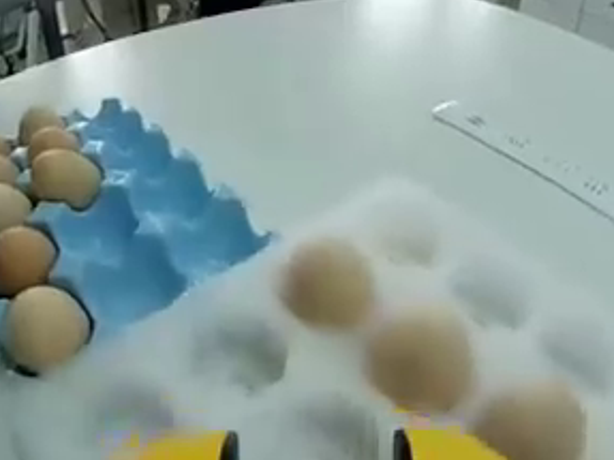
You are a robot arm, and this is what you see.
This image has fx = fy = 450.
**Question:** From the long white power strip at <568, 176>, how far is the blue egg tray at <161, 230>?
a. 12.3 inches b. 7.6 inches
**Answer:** a

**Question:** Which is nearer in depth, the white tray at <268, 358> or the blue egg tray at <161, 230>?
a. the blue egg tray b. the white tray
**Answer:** b

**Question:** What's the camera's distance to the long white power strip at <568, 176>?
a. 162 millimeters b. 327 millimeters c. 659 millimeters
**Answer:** b

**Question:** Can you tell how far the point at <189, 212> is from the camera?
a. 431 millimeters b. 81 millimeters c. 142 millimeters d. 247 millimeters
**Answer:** d

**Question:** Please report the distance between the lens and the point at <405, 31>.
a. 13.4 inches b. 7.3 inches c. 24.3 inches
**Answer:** c

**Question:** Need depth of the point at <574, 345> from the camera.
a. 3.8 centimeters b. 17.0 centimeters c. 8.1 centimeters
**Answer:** b

